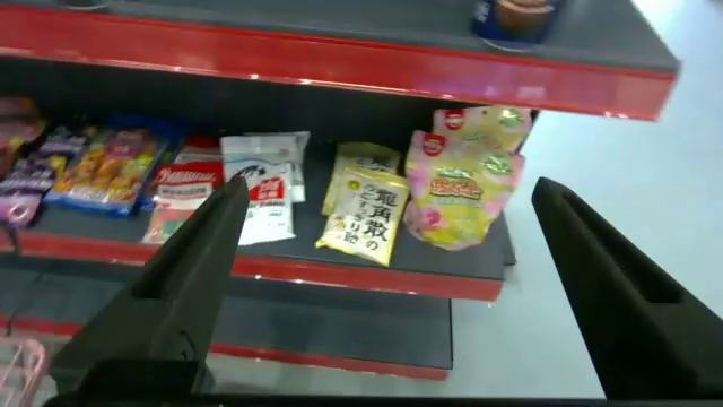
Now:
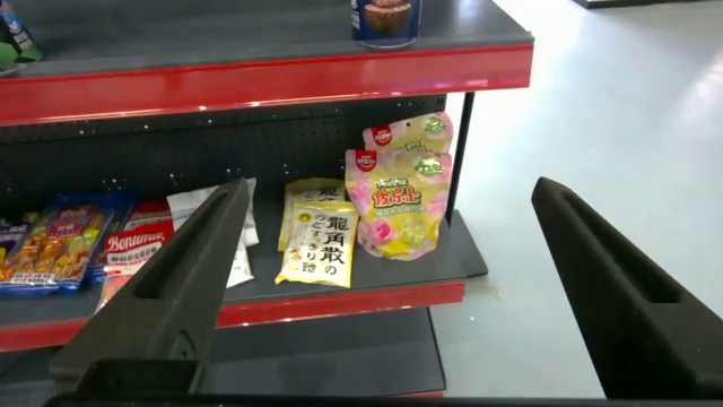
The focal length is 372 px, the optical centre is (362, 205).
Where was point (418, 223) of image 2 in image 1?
[471, 218]
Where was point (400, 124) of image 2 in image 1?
[475, 111]
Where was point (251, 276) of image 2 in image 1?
[293, 234]
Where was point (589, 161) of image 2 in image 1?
[651, 168]
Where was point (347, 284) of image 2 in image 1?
[386, 262]
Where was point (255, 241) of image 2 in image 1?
[302, 199]
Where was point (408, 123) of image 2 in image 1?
[484, 111]
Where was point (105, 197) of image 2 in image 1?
[161, 123]
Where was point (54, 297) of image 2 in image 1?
[107, 217]
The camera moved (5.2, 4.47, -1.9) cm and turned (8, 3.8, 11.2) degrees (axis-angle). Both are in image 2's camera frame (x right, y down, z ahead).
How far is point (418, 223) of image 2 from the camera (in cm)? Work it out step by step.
Same point in image 1: (471, 218)
Lens distortion: small
Without the rotation = (471, 218) rotated by (-8, -3.8, -11.2) degrees = (451, 251)
Disparity in x = 451 - 418 = 33 px
Pixels from centre = 451 - 362 = 89 px
Depth = (focal length · move right - pixels from centre · move ahead) / disparity = (372 · 5.2 - 89 · (-1.9)) / 33 = (1934.4 - (-169.1)) / 33 = 2103.5 / 33 = 63.7 cm
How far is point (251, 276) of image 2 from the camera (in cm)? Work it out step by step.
Same point in image 1: (293, 234)
Lens distortion: small
Without the rotation = (293, 234) rotated by (-8, -3.8, -11.2) degrees = (278, 304)
Disparity in y = 304 - 276 = 28 px
Pixels from centre = 304 - 205 = 99 px
Depth = (focal length · move down - pixels from centre · move ahead) / disparity = (372 · 4.47 - 99 · (-1.9)) / 28 = (1662.84 - (-188.1)) / 28 = 1850.94 / 28 = 66.1 cm
